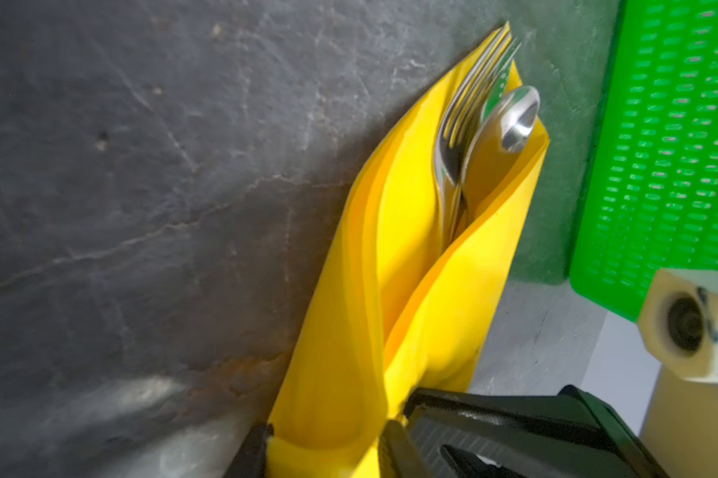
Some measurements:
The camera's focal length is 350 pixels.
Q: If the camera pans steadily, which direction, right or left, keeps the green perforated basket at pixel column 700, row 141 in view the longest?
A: right
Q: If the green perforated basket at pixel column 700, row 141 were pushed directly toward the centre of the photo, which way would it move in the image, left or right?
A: left
